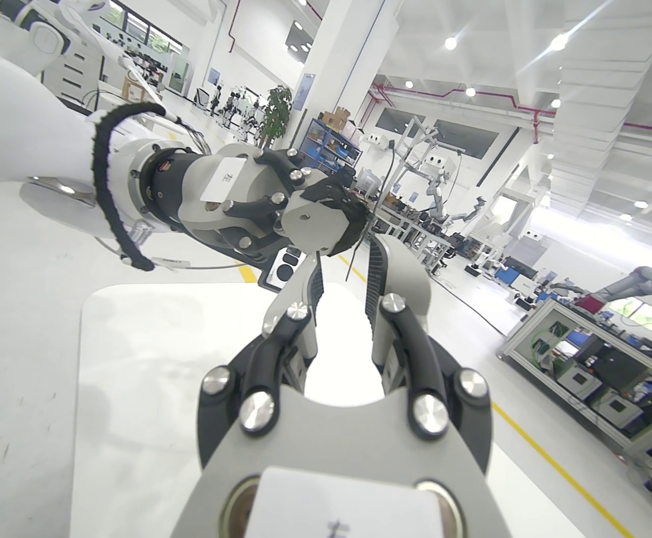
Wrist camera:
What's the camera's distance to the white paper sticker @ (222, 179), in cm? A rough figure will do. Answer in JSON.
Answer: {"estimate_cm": 15}
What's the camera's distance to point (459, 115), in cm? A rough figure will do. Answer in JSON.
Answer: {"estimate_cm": 619}
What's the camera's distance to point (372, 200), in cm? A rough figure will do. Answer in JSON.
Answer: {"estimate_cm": 474}
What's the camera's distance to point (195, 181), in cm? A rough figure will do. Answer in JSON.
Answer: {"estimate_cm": 15}
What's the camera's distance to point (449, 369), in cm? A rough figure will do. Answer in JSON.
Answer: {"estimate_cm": 7}
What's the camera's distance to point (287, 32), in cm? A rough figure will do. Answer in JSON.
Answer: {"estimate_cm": 610}
